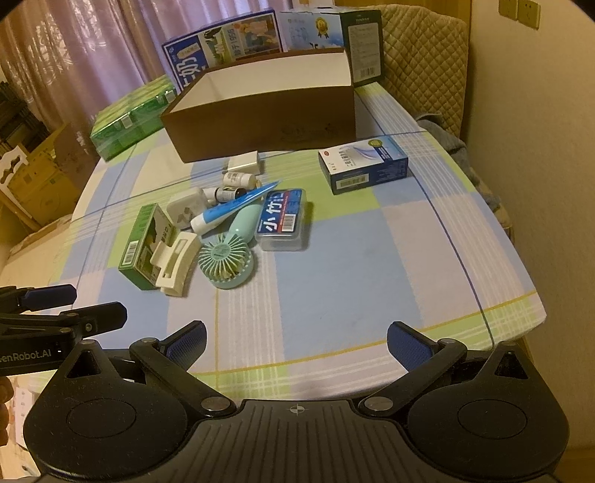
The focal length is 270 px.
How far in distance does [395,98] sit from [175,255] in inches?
32.01

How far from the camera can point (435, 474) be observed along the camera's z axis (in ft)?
0.109

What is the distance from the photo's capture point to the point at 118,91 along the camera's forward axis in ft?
4.045

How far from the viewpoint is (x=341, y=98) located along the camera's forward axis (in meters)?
0.370

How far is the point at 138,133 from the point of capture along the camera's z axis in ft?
1.984

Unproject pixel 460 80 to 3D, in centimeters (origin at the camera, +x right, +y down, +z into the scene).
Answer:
(55.8, -60.4, 68.3)

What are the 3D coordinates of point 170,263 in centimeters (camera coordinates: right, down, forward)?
(-16.6, 0.9, 33.9)

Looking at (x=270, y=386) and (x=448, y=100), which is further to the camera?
(x=448, y=100)

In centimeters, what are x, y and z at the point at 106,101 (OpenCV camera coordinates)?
(-120.9, -98.9, 124.7)

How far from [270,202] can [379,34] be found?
20.80 inches

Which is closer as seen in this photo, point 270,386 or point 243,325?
point 270,386

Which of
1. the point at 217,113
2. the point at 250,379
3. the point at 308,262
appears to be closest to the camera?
the point at 250,379

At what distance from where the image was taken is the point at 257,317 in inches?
11.93

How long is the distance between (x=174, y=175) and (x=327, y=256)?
0.357 metres

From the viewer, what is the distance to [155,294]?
0.344 meters

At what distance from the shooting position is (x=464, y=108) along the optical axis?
833 millimetres

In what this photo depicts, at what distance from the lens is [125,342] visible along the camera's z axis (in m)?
0.308

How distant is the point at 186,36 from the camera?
0.461 meters

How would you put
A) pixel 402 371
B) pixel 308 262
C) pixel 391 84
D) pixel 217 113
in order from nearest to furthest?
pixel 402 371 < pixel 308 262 < pixel 217 113 < pixel 391 84

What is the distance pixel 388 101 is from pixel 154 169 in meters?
0.534

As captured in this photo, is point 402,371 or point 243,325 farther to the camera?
point 243,325

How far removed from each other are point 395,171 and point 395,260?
0.467 ft

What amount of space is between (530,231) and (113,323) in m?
1.056
